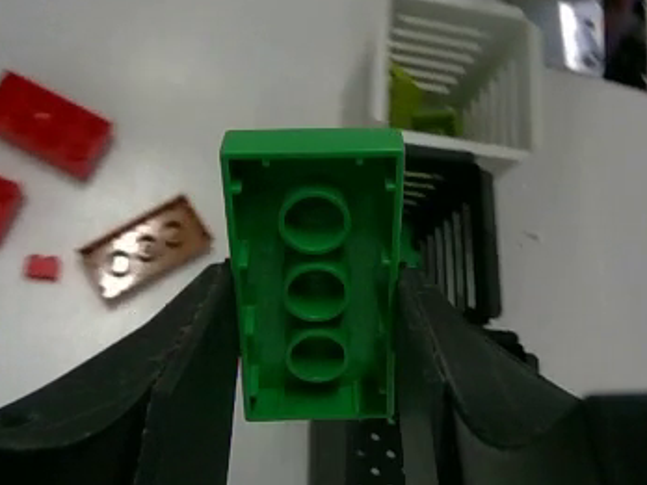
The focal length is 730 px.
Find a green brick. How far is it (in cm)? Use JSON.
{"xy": [313, 196], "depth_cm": 13.5}
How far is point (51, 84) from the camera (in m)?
0.407
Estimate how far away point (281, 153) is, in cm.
12.4
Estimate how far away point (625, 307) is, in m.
0.444
